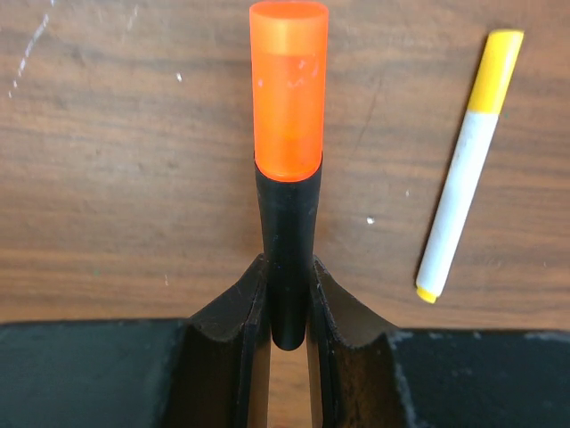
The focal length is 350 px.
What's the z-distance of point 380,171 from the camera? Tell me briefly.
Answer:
Roughly 16.0 cm.
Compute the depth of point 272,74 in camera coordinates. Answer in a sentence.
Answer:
Its depth is about 6.5 cm.
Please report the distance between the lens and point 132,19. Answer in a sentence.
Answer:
The depth is 13.4 cm.
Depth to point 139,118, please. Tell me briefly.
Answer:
Depth: 14.9 cm.
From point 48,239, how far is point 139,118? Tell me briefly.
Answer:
About 7.9 cm, straight-line.
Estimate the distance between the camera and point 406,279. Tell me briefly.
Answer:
Close to 18.3 cm.
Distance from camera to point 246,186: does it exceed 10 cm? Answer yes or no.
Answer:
yes
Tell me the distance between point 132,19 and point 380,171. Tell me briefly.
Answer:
Around 11.9 cm, point to point.
